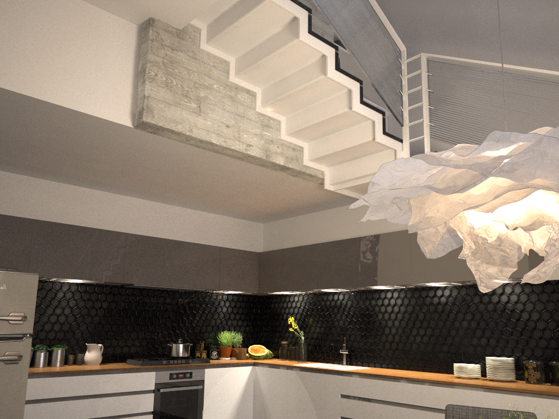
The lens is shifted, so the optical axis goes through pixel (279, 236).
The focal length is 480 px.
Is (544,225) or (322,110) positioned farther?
(322,110)

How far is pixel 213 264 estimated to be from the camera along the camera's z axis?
5745 mm

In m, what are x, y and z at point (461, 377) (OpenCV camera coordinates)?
(1.57, 1.23, 4.19)

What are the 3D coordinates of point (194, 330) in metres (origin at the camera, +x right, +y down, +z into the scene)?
(-1.03, 1.15, 5.85)

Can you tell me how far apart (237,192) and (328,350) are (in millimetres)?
2105

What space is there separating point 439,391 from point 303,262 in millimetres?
2211

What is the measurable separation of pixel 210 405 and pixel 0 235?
2.68m

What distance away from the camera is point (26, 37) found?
10.3 ft

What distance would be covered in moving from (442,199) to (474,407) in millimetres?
1354

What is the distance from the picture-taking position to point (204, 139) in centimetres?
377

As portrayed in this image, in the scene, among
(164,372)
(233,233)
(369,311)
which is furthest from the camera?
(233,233)

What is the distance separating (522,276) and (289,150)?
2.21 metres

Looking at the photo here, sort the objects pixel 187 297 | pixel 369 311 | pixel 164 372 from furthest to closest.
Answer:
pixel 187 297 > pixel 369 311 > pixel 164 372

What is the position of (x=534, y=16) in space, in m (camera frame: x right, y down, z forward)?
(2.32, -2.00, 4.39)

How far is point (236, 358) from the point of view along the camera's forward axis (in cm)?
602

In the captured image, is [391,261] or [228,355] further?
[228,355]

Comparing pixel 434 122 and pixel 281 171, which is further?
pixel 281 171

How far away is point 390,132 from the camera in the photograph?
5414mm

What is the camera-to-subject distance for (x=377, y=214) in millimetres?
1943

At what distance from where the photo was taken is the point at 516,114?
343 centimetres

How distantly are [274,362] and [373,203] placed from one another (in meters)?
4.21

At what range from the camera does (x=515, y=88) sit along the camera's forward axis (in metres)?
3.46

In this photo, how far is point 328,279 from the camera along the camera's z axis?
532 centimetres
